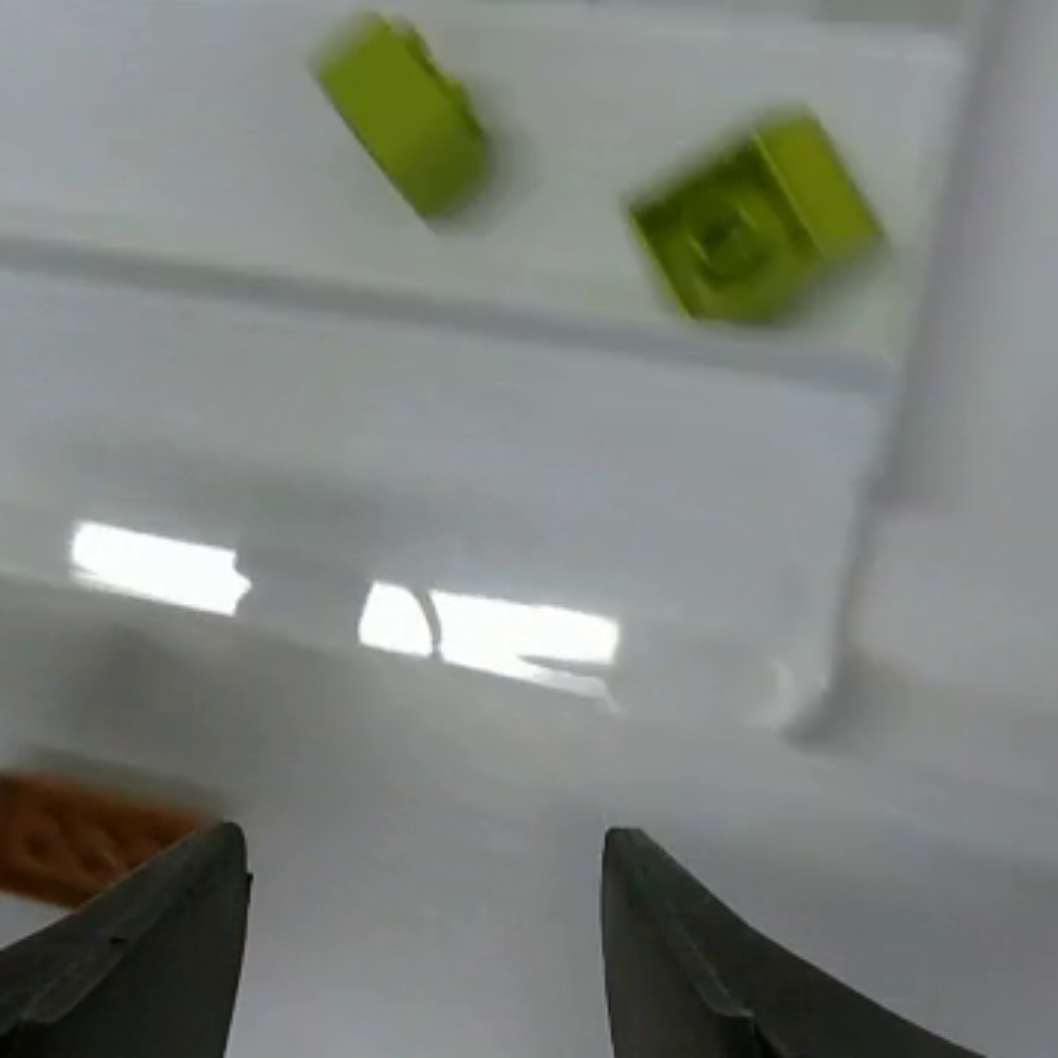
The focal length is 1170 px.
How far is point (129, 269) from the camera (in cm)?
30.4
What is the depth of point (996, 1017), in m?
0.262
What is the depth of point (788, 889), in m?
0.272
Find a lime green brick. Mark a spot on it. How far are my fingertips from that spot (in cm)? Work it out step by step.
Where the fingertips would meet: at (418, 854), depth ≈ 14.9 cm
Lime green brick: at (409, 114), depth ≈ 25.4 cm
Ahead = object depth − fingertip depth = 25.4 − 14.9 = 10.5 cm
Right of the fingertips ≈ -0.6 cm
Down from the fingertips ≈ -14.8 cm
Distance = √(ahead² + right² + down²) = √(10.5² + (-0.6)² + (-14.8)²) = 18.2 cm
